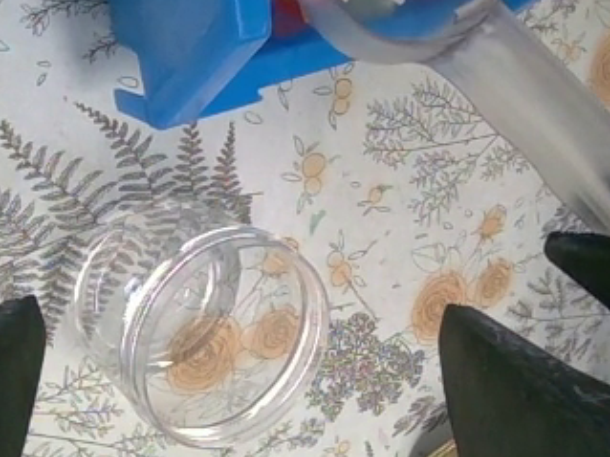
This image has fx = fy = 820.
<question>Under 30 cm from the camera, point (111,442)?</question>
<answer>no</answer>
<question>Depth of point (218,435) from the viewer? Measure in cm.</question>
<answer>Roughly 38.8 cm from the viewpoint.</answer>
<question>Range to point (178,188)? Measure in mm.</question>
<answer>That's 337 mm.</answer>
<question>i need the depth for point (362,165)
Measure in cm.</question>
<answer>The camera is 39.3 cm from point (362,165).</answer>
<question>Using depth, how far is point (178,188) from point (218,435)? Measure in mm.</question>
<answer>About 125 mm.</answer>
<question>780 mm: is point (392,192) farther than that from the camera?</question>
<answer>no</answer>
